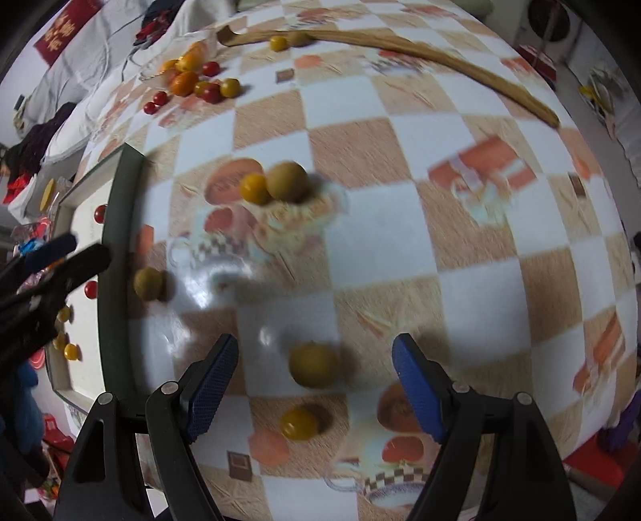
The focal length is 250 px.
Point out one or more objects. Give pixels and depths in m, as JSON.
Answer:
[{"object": "brownish-yellow fruit", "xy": [315, 365], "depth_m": 0.121}, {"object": "yellow tomato", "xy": [299, 423], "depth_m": 0.122}]

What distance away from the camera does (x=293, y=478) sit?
0.13 meters

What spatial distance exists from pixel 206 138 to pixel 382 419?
0.891ft

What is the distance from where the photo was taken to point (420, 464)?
11.2 cm

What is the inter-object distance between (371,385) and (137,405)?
0.12 metres

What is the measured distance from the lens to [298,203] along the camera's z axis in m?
0.16

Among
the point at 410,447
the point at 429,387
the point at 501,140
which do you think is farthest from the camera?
the point at 501,140

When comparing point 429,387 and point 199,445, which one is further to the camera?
point 199,445

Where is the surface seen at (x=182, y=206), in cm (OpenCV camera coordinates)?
(-11.4, -5.7, 18.4)

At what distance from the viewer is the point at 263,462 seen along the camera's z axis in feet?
0.44

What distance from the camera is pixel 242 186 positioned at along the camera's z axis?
155 mm

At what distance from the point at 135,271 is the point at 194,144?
13.5 centimetres

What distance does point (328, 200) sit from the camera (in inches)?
6.23

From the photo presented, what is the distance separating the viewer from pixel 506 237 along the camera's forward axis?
130mm

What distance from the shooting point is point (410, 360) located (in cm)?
9.1

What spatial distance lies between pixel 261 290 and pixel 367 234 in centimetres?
7.6

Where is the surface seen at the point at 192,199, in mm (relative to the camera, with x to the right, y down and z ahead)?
(-103, -63, 183)

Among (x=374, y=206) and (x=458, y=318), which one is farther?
(x=374, y=206)
